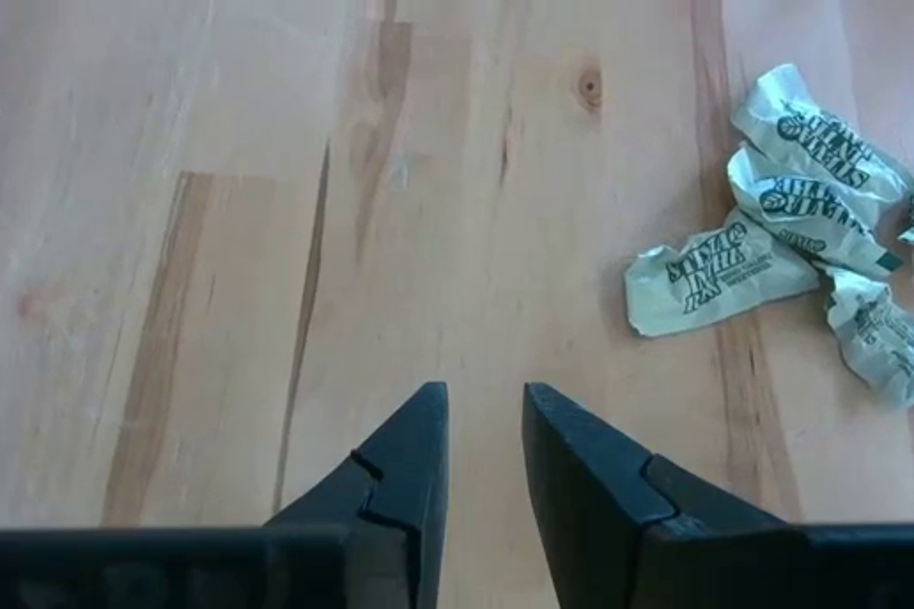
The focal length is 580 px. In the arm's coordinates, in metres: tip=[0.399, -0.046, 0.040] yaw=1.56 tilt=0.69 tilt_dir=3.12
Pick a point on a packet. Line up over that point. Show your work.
Packet: at (697, 284)
Going straight down, the gripper lands at: (480, 443)
Offset right in the image ≈ 0.063 m
Offset up in the image ≈ 0.045 m
Image right, in the arm's axes = (cos(yaw), sin(yaw)) = (cos(1.56), sin(1.56)) = (0.011, 1.000)
Image up, in the arm's axes = (-sin(yaw), cos(yaw)) = (-1.000, 0.011)
Move = offset right × image right + offset up × image up = 0.063 × (0.011, 1.000) + 0.045 × (-1.000, 0.011) = (-0.044, 0.063) m
Target = tip + move = (0.399, -0.046) + (-0.044, 0.063) = (0.355, 0.017) m
Length of the move = √((-0.044)² + 0.063²) = 0.077 m
Lined up already (within 0.02 m)? 0.077 ≥ 0.02, so no
